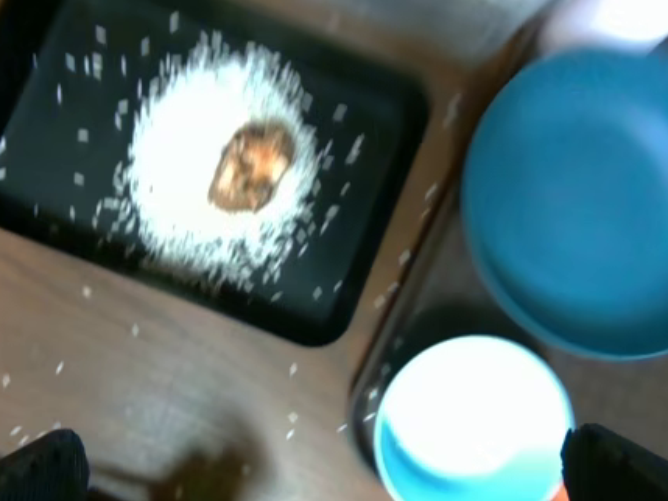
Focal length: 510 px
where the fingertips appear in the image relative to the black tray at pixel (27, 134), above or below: below
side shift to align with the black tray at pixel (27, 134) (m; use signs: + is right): -0.201
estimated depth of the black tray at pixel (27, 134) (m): 0.338
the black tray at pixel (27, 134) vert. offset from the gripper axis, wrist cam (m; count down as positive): -0.009
